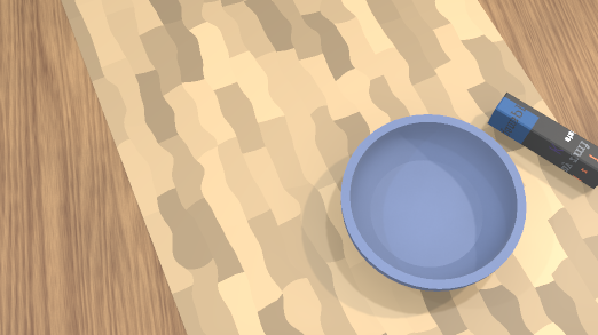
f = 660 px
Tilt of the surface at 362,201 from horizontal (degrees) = 44
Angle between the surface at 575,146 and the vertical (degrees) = 89
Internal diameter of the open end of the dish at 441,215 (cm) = 8.2
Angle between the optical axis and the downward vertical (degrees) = 23
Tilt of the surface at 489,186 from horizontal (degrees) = 48
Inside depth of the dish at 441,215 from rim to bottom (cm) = 2.3
